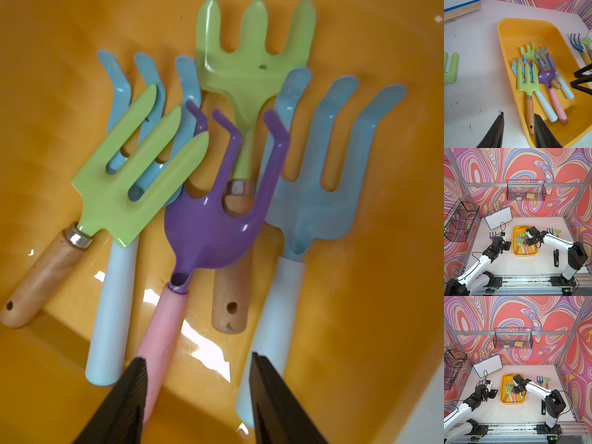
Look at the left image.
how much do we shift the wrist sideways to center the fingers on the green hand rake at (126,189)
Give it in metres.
My estimate is 0.052 m left.
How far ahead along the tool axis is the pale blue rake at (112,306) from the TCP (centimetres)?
Estimated 7.0 cm.
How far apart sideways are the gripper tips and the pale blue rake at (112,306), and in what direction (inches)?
Should be 2.5 in left.
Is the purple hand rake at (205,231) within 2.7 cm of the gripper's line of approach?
yes
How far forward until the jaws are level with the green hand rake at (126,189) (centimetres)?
Around 9.9 cm to go.
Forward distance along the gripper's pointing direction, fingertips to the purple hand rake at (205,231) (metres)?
Looks like 0.078 m.
